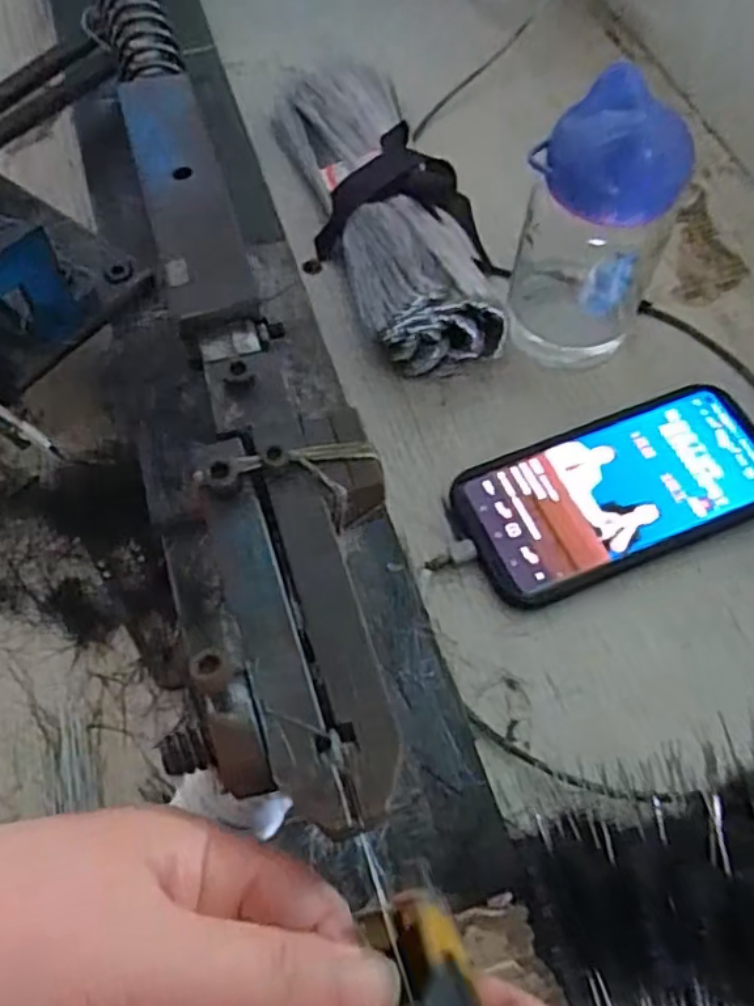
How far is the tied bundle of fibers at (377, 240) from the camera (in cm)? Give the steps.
Opposite edges: (332, 65), (444, 375)
Actual span: about 20.2 cm
Span in pixels = sqrt((444 - 332)^2 + (375 - 65)^2) = 330 px
Focal length: about 760 px
Distance from the camera = focal length * actual span / span in pixels = 760 * 20.2 / 330 = 46.5 cm
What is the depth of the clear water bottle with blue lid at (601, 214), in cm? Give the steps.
Opposite edges: (640, 72), (533, 357)
Actual span: about 15.4 cm
Span in pixels = sqrt((640 - 533)^2 + (357 - 72)^2) = 304 px
Distance from the camera = focal length * actual span / span in pixels = 760 * 15.4 / 304 = 38.5 cm
